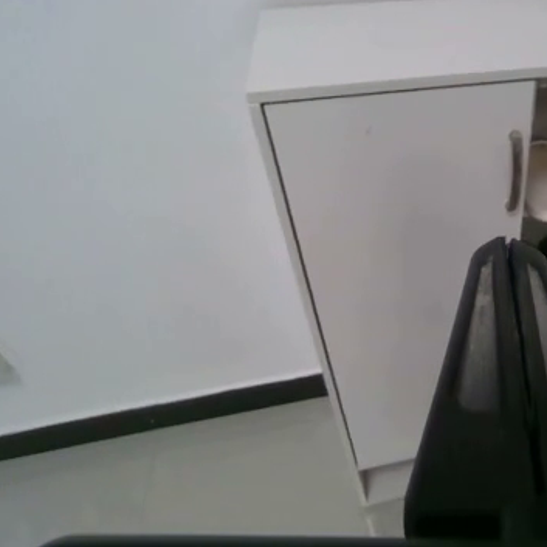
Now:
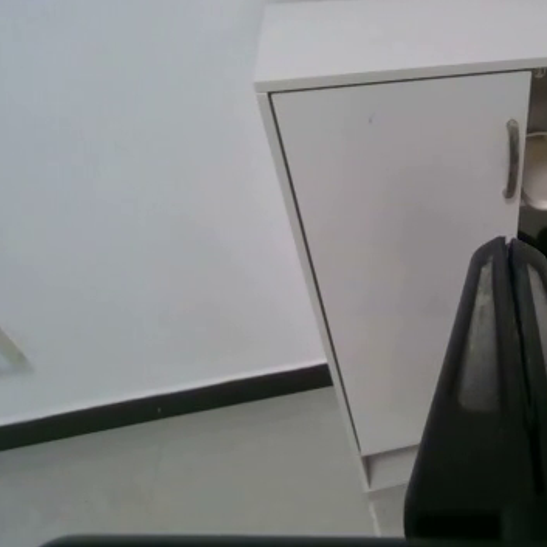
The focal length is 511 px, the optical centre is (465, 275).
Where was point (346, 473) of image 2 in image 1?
[342, 486]
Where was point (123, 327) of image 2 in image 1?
[115, 337]
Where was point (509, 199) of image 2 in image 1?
[511, 211]
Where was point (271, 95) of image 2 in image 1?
[264, 106]
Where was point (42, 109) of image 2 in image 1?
[30, 115]
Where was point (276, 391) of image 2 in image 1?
[272, 401]
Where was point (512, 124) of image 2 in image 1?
[515, 135]
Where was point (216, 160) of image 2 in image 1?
[210, 168]
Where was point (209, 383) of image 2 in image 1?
[204, 393]
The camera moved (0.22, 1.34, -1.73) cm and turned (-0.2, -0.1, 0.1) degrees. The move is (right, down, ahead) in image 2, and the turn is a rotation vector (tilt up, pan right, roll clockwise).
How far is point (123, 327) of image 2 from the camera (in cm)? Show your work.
In image 1: (115, 337)
Lens distortion: small
With the camera's turn undone = (115, 337) rotated by (0.2, 0.1, -0.1) degrees = (117, 336)
Parallax in y = 336 − 327 = 9 px, too small to triangulate
Estimated depth ≈ 84.9 cm
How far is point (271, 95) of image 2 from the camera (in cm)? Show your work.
In image 1: (264, 106)
Lens distortion: small
With the camera's turn undone = (264, 106) rotated by (0.2, 0.1, -0.1) degrees = (265, 104)
Parallax in y = 104 − 95 = 9 px, too small to triangulate
Estimated depth ≈ 41.2 cm
